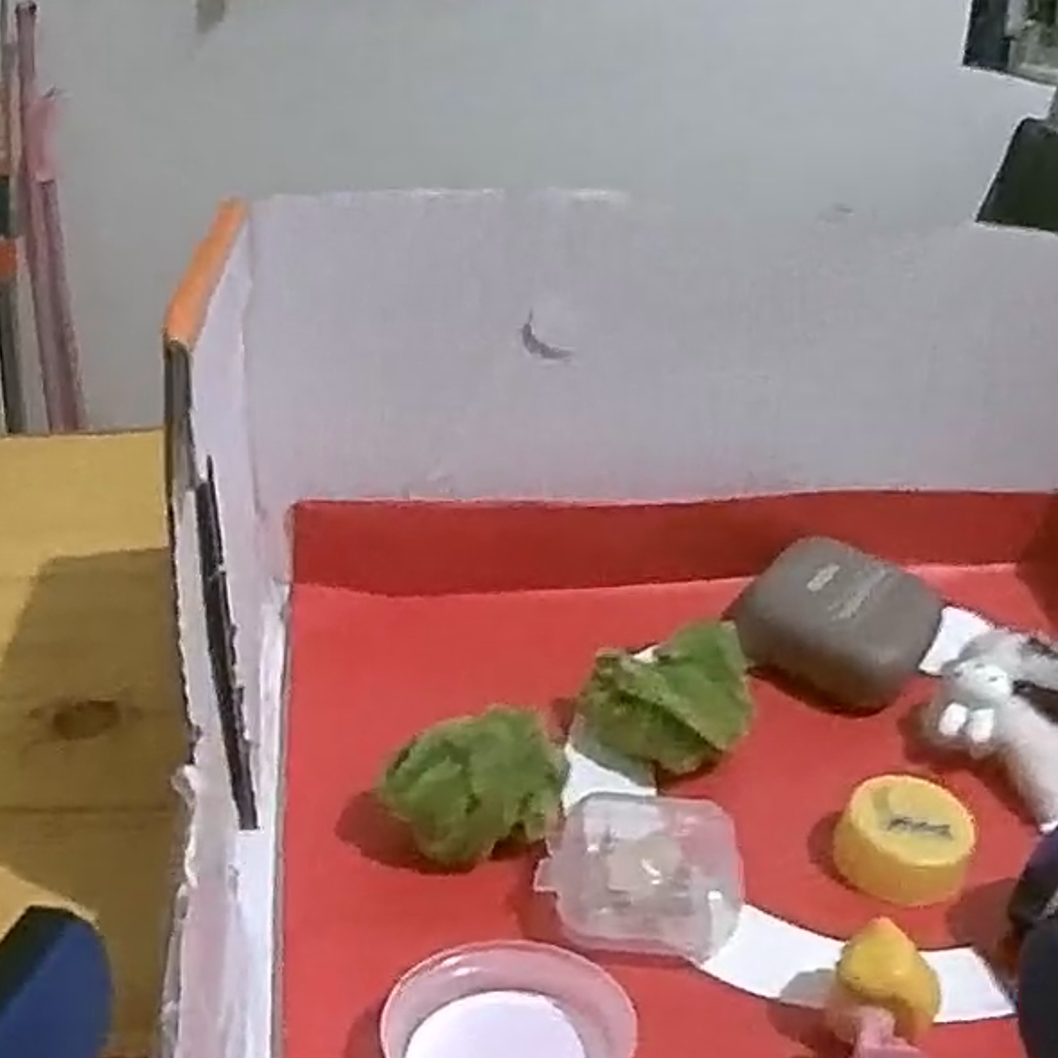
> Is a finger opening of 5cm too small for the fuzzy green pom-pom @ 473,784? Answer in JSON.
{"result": false}
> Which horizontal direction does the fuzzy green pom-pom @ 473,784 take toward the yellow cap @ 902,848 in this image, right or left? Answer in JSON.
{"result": "right"}
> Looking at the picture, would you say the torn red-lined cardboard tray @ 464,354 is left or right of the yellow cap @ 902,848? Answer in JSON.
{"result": "left"}
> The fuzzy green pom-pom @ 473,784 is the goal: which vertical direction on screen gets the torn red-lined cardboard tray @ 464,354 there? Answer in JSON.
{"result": "down"}
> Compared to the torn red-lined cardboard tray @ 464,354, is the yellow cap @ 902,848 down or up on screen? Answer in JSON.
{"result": "down"}
